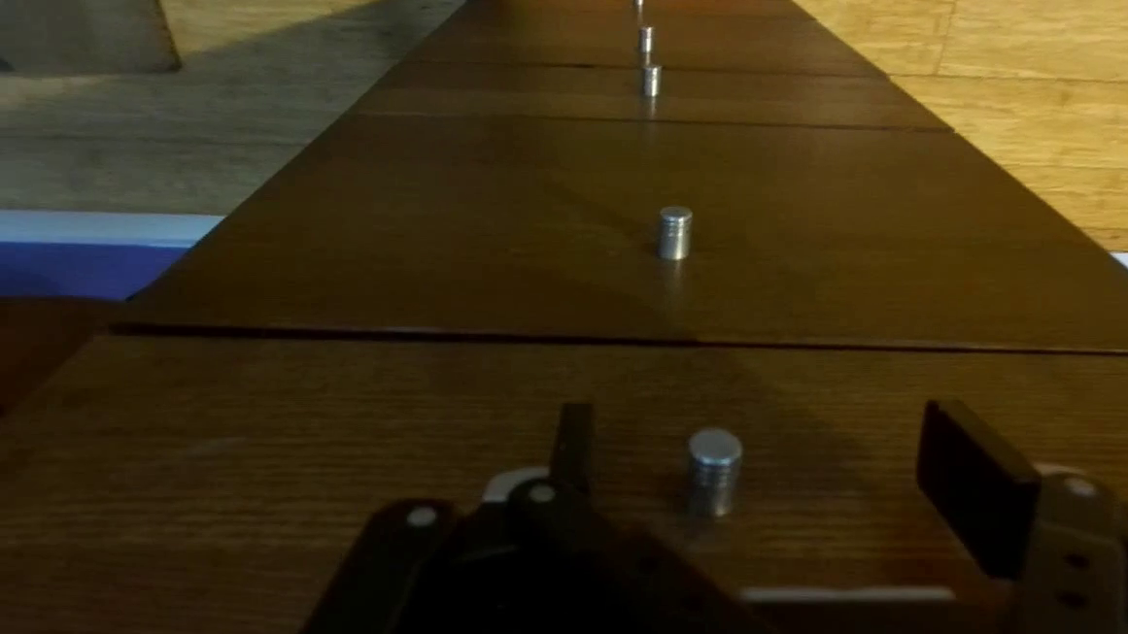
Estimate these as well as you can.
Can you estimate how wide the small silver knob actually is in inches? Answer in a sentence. The small silver knob measures 0.4 in across.
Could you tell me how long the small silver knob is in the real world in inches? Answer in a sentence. Taking its longest dimension, the small silver knob measures about 0.8 in.
